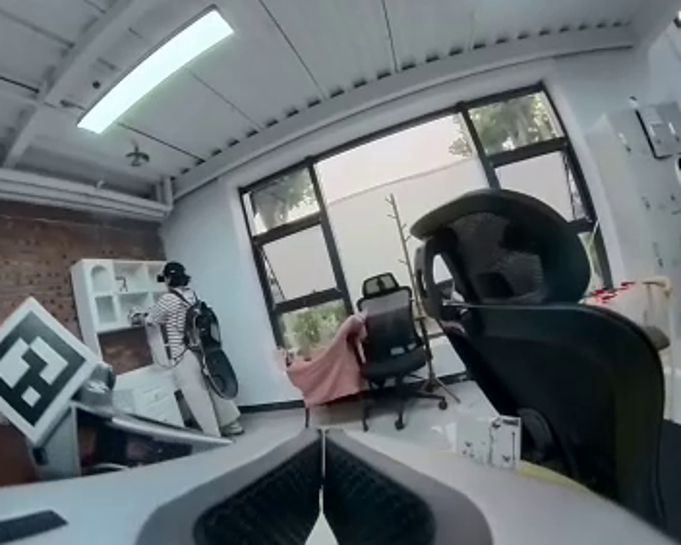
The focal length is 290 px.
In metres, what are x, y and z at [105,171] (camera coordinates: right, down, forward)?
(-2.510, -1.146, 2.536)

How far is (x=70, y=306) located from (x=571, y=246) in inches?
131.71

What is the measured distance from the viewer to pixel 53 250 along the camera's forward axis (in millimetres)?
2054

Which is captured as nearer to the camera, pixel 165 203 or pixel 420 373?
pixel 420 373

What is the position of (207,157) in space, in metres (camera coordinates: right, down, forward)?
(-1.523, -1.365, 3.111)

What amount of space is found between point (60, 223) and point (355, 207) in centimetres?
306.5

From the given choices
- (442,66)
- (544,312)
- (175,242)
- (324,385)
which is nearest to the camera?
(544,312)

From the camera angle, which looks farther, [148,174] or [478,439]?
[148,174]

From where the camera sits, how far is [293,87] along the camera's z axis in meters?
2.439

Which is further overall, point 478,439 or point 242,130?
point 242,130

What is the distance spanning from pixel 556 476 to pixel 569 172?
3.218 m

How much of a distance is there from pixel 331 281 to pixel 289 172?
1.354 m

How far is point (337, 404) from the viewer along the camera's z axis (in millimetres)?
2700

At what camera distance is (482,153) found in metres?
2.704

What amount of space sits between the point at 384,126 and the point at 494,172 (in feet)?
3.959

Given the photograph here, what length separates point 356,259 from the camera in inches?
121.95

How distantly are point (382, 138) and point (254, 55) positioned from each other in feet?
5.073

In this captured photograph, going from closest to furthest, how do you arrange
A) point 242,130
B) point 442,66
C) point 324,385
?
point 324,385, point 442,66, point 242,130

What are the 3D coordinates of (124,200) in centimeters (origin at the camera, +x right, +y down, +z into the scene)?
(-228.8, -81.4, 263.6)

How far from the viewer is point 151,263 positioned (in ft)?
9.779

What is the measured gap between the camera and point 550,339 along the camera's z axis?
27.7cm

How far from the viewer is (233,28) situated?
1.286 metres

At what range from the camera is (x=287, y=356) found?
3.207 m
